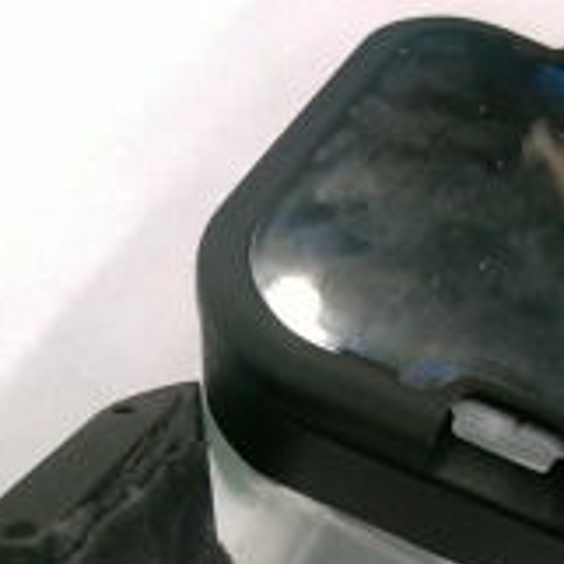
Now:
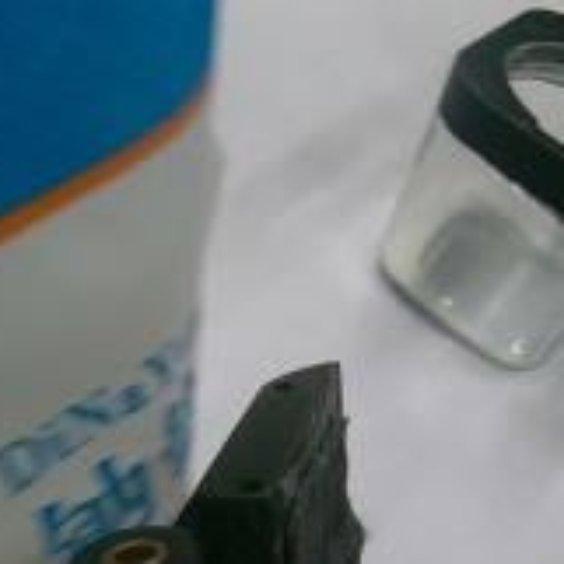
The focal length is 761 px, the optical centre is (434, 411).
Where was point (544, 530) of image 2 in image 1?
out of view
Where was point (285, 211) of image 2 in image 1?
hidden
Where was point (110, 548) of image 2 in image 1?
on the gripper
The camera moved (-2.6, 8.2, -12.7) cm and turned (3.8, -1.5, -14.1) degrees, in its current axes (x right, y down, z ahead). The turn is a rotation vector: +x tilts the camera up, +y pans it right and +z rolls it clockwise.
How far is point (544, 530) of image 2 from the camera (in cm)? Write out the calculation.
Same point in image 1: out of view, so can't triangulate
Estimated depth ≈ 22.7 cm
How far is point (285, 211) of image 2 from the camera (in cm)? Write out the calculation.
Same point in image 1: hidden, so can't triangulate
Estimated depth ≈ 26.8 cm
